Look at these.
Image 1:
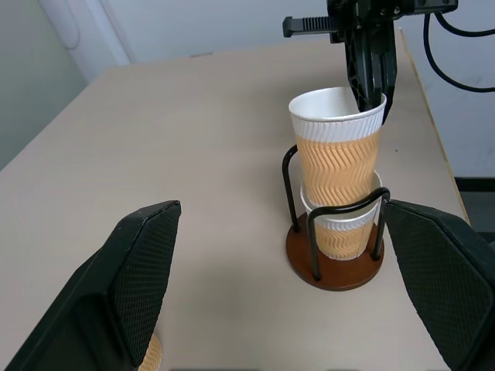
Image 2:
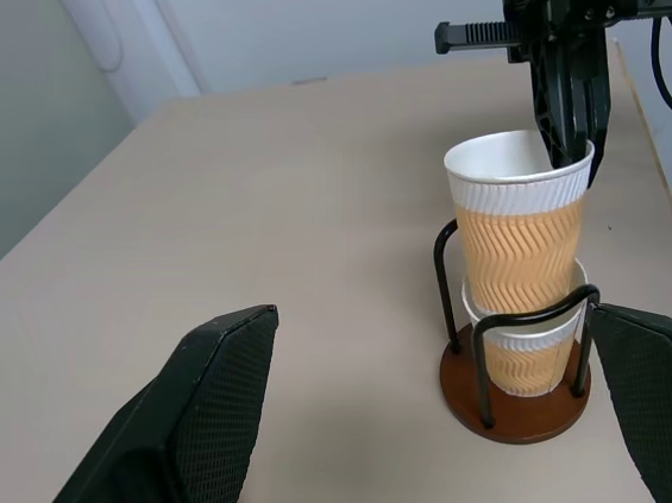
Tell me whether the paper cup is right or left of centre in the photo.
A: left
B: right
B
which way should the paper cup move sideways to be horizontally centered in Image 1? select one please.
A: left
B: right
A
